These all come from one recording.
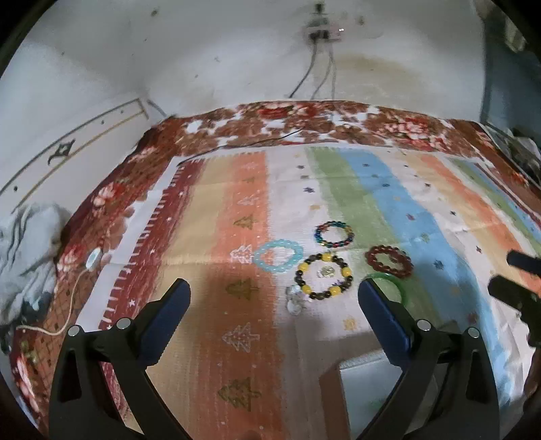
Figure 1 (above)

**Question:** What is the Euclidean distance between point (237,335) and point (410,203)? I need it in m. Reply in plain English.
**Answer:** My estimate is 0.427 meters.

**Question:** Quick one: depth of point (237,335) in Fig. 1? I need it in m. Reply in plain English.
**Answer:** That's 0.214 meters.

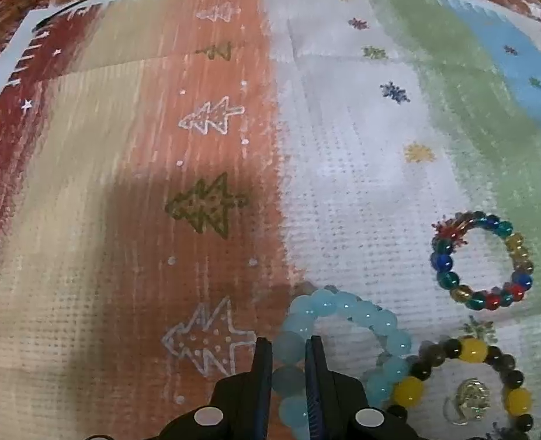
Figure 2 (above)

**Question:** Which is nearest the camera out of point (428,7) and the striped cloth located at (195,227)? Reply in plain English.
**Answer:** The striped cloth located at (195,227), by the look of it.

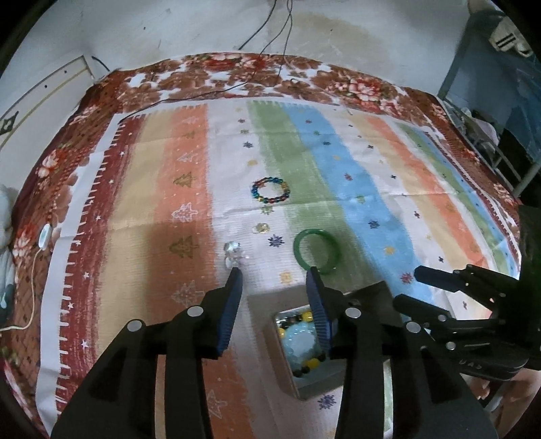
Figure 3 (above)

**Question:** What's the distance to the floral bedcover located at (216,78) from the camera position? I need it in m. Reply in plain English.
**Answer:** Looks like 0.621 meters.

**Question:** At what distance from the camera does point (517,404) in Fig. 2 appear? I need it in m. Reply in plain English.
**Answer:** 0.127 meters.

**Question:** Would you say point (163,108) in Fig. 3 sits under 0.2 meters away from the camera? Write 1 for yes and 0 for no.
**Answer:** 0

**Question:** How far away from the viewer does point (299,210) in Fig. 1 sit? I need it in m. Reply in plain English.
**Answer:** Depth: 0.391 meters.

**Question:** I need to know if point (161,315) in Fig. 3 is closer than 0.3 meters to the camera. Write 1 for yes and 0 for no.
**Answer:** 1

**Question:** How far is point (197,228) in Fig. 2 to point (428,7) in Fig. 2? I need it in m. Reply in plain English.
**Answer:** roughly 0.377 meters

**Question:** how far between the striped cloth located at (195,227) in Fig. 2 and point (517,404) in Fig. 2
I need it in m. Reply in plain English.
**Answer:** Roughly 0.188 meters in a straight line.

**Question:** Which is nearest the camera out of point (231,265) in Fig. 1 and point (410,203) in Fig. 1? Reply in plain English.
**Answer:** Closer: point (231,265) in Fig. 1

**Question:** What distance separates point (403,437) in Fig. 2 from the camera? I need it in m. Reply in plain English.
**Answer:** 0.063 meters or so.

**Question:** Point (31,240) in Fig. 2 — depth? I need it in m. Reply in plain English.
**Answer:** Maybe 0.178 meters.

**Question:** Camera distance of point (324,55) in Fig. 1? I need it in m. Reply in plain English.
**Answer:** It's roughly 0.731 meters from the lens.

